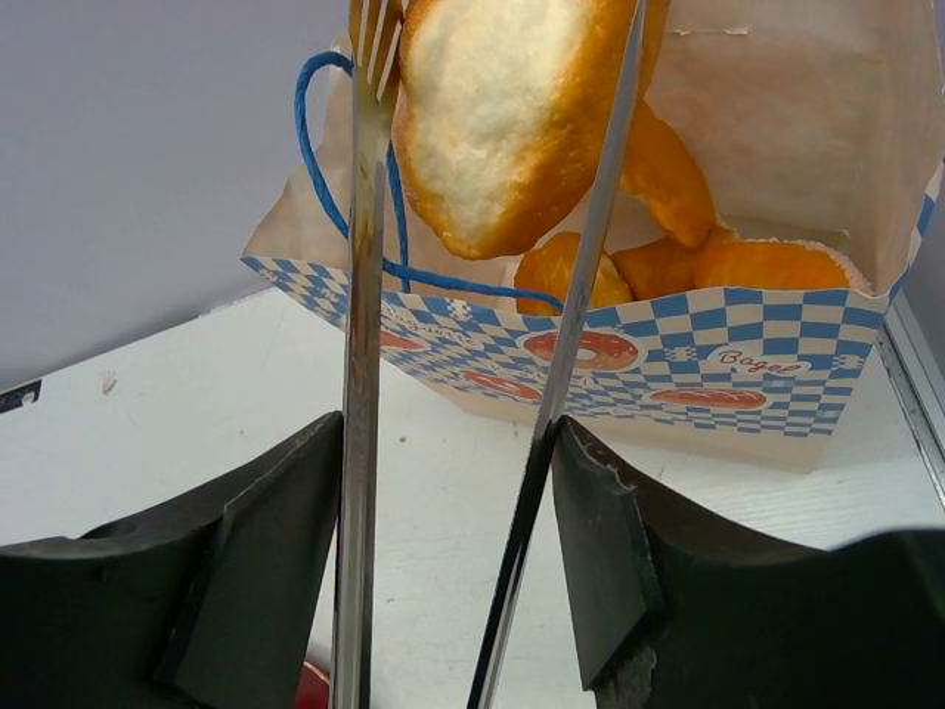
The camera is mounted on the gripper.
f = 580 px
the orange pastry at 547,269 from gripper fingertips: 255 millimetres
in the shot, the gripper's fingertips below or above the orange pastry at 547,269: below
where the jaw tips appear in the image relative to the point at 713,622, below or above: above
